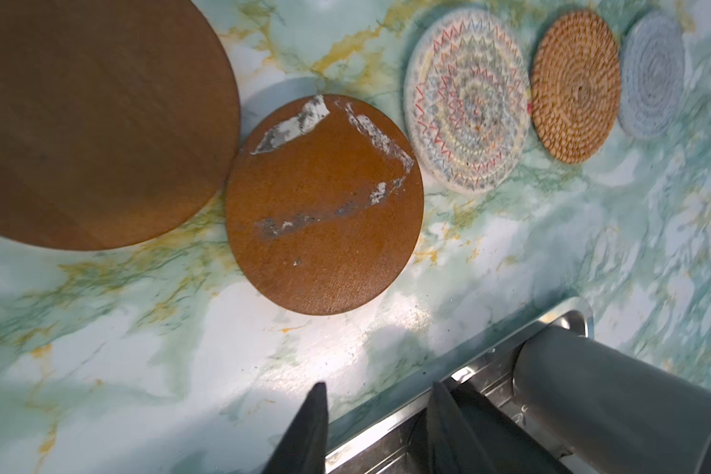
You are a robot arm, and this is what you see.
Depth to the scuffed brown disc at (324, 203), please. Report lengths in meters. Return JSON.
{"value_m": 0.164}
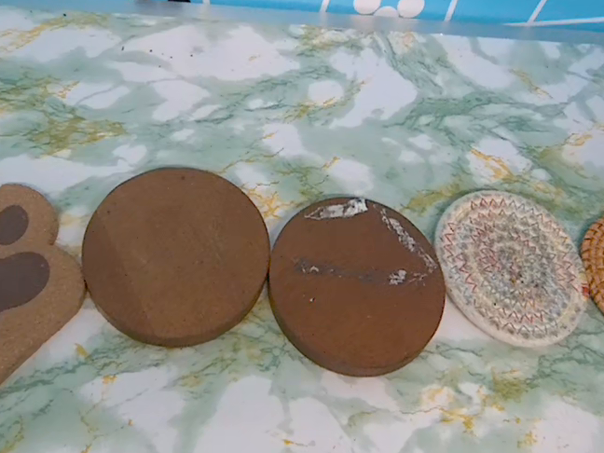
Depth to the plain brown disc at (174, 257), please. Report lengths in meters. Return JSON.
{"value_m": 0.366}
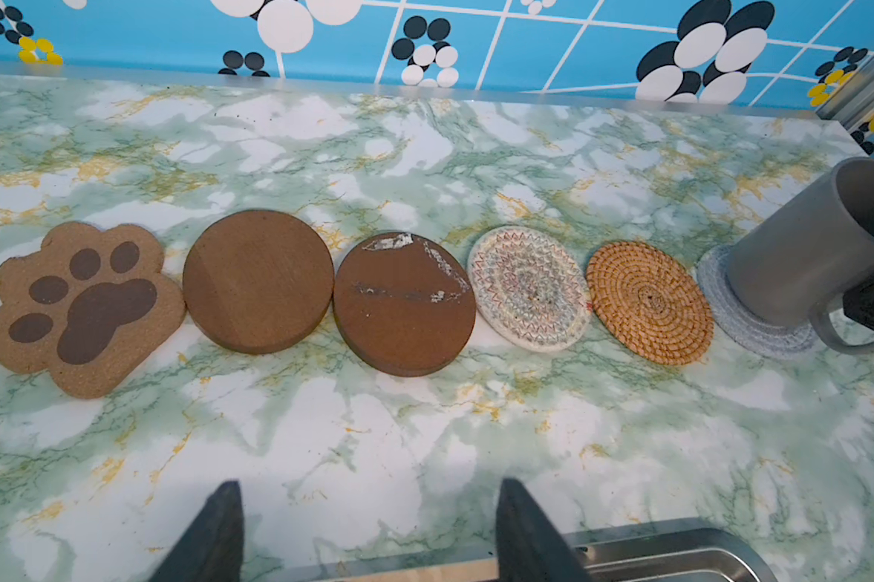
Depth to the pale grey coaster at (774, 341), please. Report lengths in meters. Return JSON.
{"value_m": 0.410}
